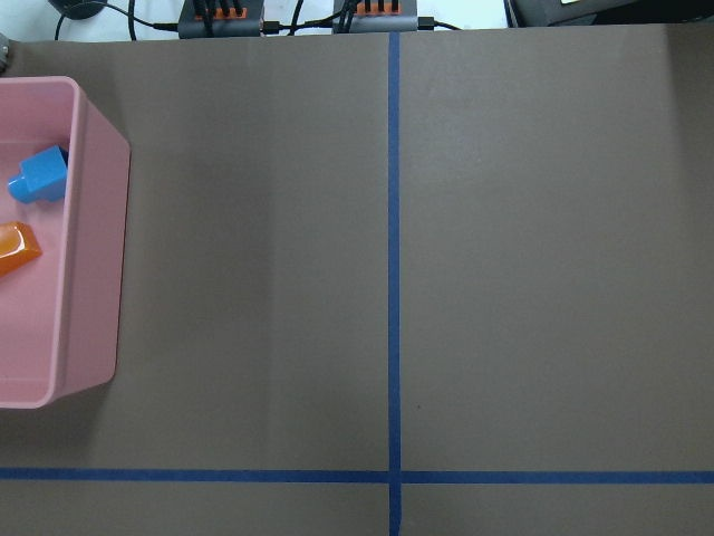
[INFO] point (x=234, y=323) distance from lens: 18 inches.
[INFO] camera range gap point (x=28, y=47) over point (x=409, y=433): 3 inches.
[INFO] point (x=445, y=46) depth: 19 inches.
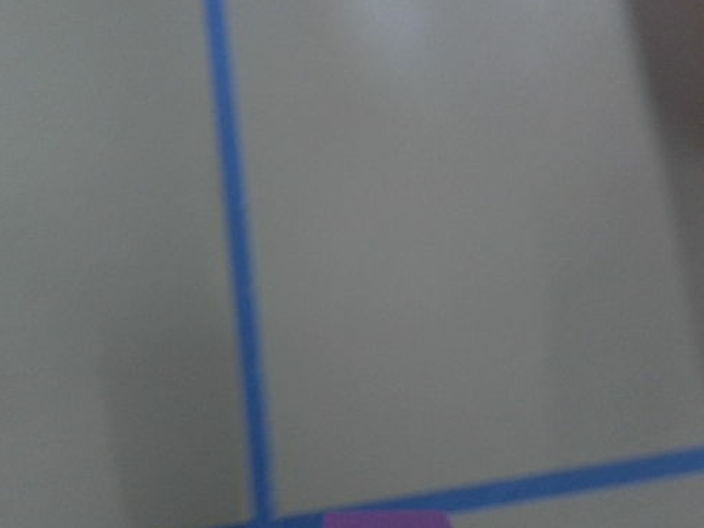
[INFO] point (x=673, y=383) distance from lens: 12 inches.
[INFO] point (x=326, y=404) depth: 12 inches.
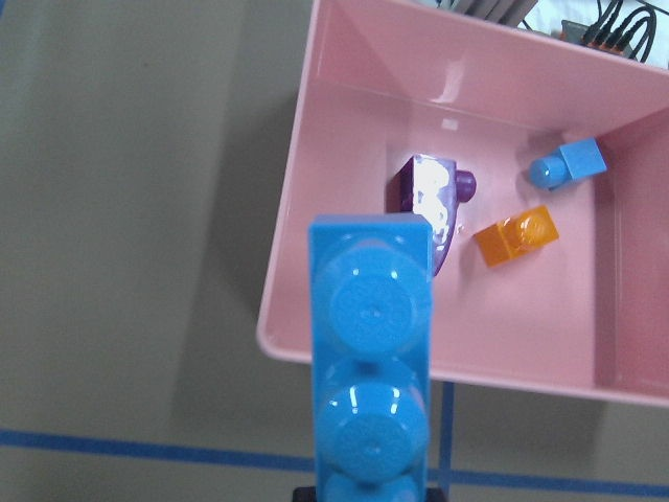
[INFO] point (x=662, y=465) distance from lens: 16 inches.
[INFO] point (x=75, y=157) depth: 15 inches.
